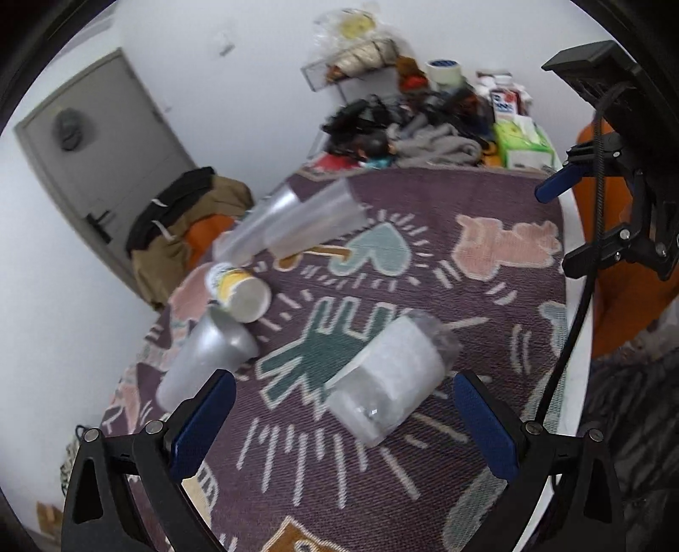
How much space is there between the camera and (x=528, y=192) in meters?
0.30

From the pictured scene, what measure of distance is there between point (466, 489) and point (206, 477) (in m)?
0.28

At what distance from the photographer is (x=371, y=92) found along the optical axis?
676 millimetres

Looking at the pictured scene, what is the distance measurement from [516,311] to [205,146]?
1721 millimetres

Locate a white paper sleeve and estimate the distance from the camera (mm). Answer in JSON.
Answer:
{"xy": [388, 378], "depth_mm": 173}

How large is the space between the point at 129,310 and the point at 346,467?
1699 millimetres

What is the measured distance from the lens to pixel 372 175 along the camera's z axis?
0.48 metres

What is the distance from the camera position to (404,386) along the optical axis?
0.17 m

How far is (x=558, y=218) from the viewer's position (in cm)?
25.8

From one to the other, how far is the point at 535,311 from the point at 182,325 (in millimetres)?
535

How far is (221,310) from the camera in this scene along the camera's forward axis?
317 millimetres

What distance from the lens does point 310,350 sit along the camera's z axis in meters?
0.29

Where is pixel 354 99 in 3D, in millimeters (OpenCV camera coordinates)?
(46, -682, 730)

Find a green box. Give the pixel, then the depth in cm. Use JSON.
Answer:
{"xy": [524, 142], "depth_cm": 29.3}

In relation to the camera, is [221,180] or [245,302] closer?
[245,302]

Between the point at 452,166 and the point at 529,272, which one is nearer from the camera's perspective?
the point at 529,272

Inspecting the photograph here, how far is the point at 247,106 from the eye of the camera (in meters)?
0.92

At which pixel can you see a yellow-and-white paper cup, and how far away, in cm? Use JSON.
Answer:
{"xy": [240, 287], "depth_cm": 32.4}

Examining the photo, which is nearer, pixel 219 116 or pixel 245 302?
pixel 245 302

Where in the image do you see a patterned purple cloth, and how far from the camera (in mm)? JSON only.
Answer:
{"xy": [425, 297], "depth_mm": 273}

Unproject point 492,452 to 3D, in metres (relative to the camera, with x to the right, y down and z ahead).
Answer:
(0.052, 0.054, 0.066)

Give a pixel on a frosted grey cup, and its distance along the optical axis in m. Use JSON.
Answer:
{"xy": [208, 357], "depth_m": 0.262}
